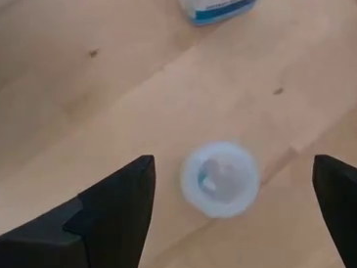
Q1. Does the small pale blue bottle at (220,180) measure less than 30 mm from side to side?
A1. no

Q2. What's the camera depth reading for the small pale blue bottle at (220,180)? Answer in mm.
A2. around 188 mm

